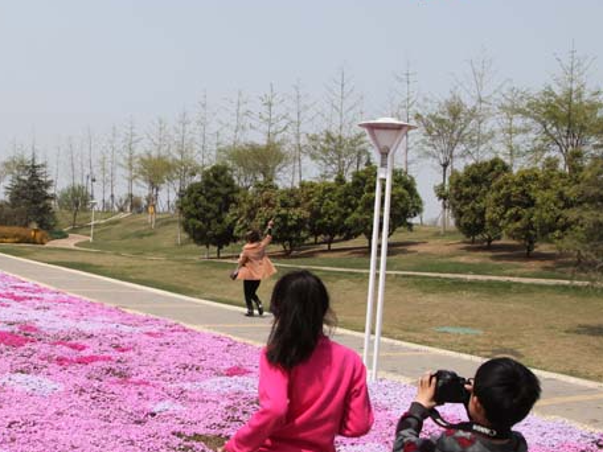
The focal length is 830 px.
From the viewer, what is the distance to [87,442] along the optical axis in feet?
21.8

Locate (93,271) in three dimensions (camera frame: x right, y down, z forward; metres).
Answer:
(-7.32, 1.61, 28.50)

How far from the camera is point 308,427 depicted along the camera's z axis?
11.4 ft

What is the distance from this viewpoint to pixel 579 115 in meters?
47.7

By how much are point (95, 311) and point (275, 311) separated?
13.0 meters

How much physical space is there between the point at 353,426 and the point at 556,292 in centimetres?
2112

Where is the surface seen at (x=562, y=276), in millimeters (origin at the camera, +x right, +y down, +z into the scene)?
(7735, 1553, 26436)

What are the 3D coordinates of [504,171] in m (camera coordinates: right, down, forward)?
(8.30, -2.26, 36.30)

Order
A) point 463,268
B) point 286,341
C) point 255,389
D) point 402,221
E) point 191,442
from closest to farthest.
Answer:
point 286,341 → point 191,442 → point 255,389 → point 463,268 → point 402,221

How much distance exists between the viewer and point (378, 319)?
35.8 feet

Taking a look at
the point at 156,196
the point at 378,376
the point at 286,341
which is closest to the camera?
the point at 286,341

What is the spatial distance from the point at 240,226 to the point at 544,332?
79.1 feet

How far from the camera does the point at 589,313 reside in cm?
2057

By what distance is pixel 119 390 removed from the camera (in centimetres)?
883

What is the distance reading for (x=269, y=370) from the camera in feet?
11.4

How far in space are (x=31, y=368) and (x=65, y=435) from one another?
2.96 metres

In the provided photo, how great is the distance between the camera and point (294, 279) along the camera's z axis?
359 cm

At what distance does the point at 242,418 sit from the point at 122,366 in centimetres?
264

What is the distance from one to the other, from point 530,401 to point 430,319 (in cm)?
1698

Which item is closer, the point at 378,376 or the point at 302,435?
the point at 302,435

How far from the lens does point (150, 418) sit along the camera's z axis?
25.6ft

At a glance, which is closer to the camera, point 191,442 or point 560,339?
point 191,442

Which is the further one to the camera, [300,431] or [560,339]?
[560,339]
